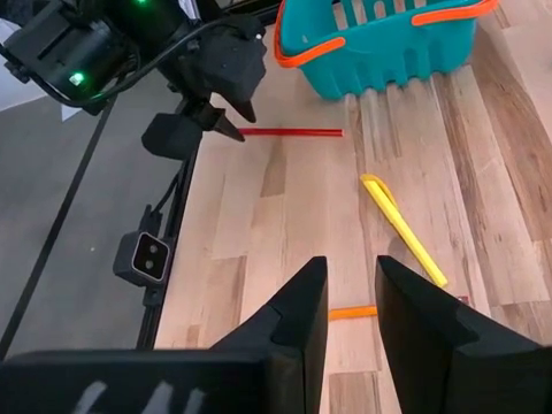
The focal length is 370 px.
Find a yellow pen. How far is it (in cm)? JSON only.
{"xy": [377, 190], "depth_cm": 36.8}
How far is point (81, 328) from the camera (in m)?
1.508
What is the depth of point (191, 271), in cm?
40.1
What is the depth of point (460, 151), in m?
0.373
